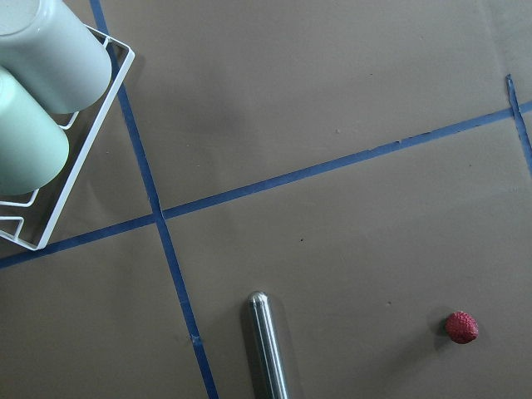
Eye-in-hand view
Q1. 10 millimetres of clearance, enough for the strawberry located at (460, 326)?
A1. no

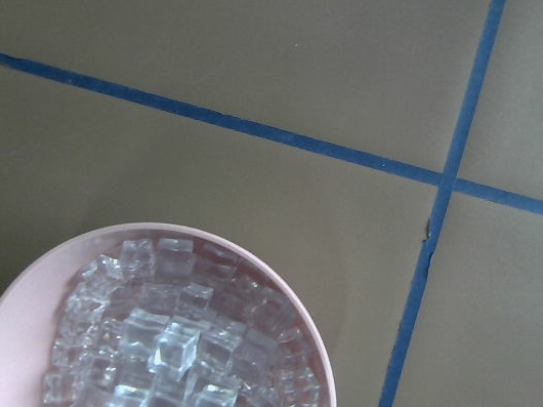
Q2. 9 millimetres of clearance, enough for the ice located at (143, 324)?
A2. no

